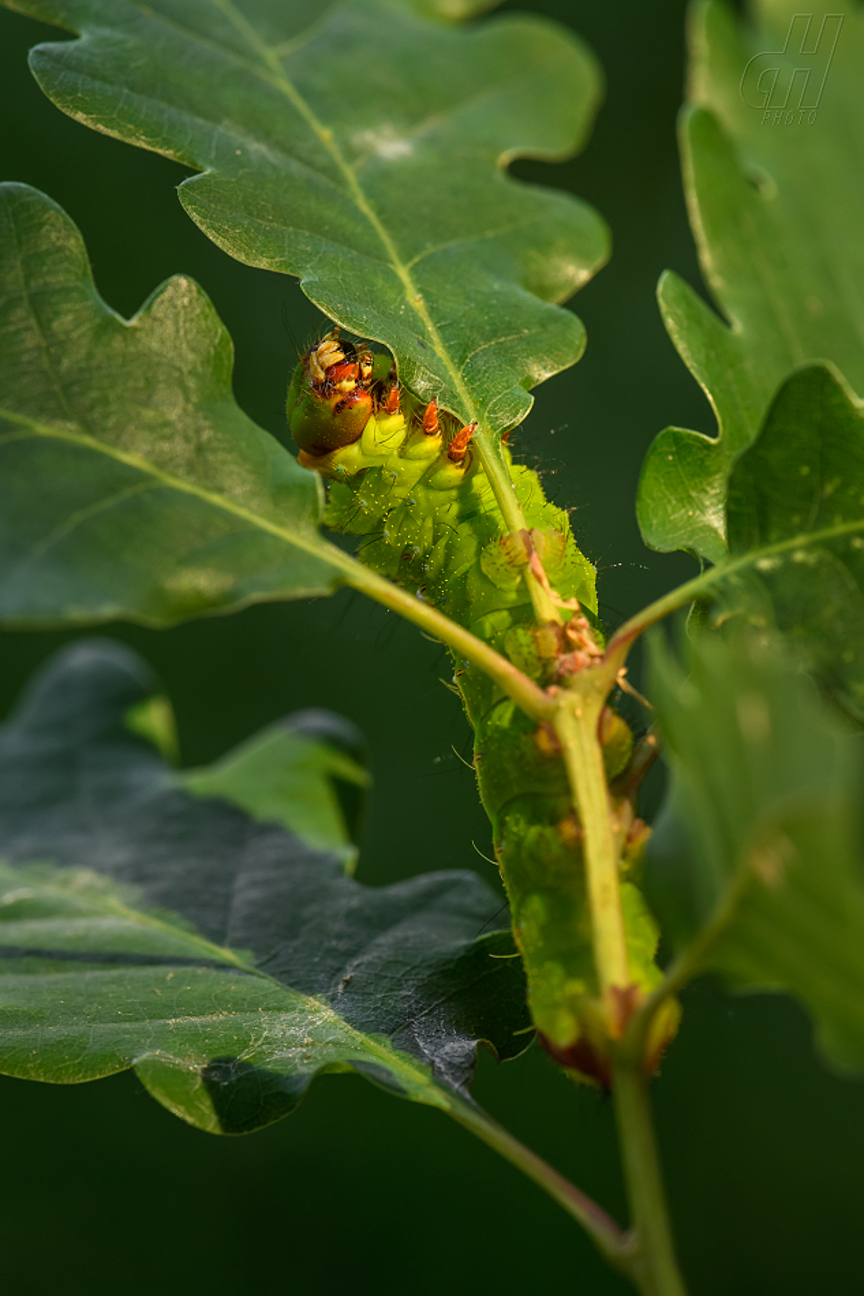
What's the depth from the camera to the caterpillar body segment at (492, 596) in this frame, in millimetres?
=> Close to 146 mm.
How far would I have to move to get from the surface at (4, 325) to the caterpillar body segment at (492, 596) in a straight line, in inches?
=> I get 2 in.
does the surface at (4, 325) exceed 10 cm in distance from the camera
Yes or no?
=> yes
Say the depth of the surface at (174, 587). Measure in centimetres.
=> About 13 cm.
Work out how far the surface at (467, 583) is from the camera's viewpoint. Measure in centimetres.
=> The surface at (467, 583) sits about 15 cm away.
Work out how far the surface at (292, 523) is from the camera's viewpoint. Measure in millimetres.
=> About 135 mm.
